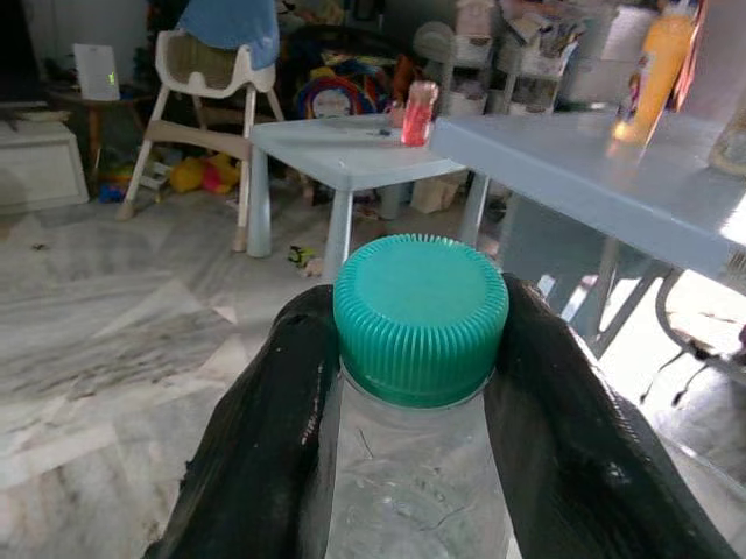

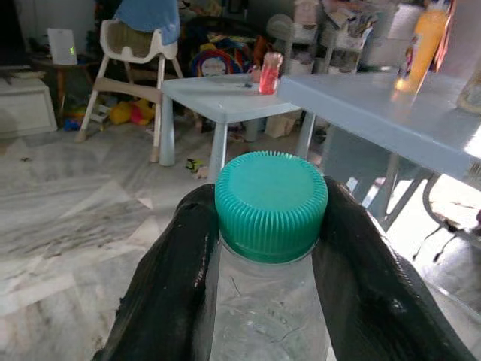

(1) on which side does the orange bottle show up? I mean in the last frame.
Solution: Right
